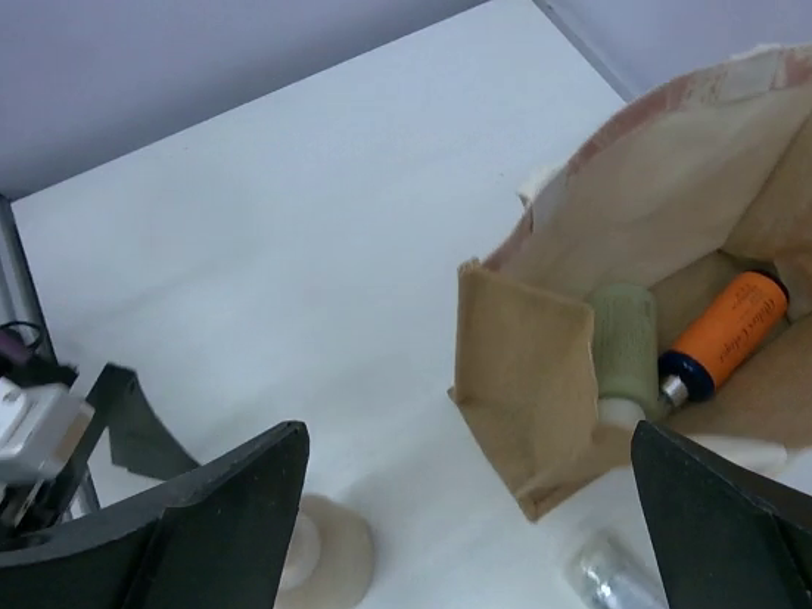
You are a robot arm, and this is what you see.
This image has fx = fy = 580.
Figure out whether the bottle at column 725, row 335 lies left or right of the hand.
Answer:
Pretty sure it's right.
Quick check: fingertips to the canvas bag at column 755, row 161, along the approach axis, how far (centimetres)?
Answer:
The canvas bag at column 755, row 161 is 35.1 cm ahead.
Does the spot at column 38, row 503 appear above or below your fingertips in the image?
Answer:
In the image, the spot at column 38, row 503 is below the fingertips.
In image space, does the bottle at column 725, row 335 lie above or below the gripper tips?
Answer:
The bottle at column 725, row 335 appears above the gripper tips in the picture.
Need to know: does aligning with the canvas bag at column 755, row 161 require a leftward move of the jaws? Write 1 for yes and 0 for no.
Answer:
0
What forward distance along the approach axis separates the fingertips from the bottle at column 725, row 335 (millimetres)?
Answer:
259 mm along the approach axis.
